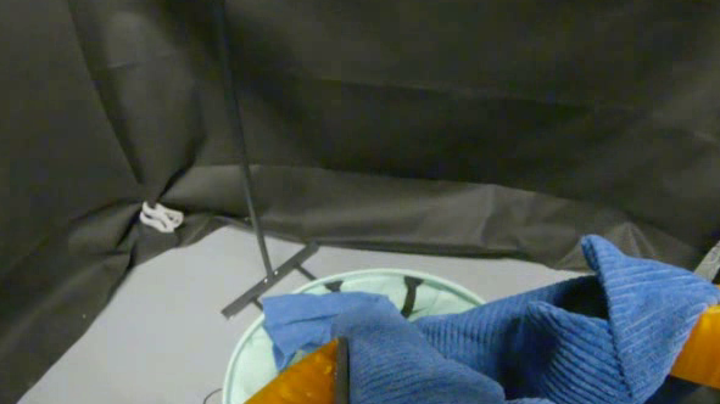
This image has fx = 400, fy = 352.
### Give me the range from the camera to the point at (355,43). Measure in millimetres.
589 millimetres.

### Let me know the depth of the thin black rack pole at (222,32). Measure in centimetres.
Depth: 48.5 centimetres.

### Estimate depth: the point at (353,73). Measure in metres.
It's about 0.637 metres away.

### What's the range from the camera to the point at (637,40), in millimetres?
Maybe 471 millimetres.

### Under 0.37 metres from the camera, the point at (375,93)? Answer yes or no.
no

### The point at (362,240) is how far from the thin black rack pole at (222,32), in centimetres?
Around 63.2 centimetres, point to point.

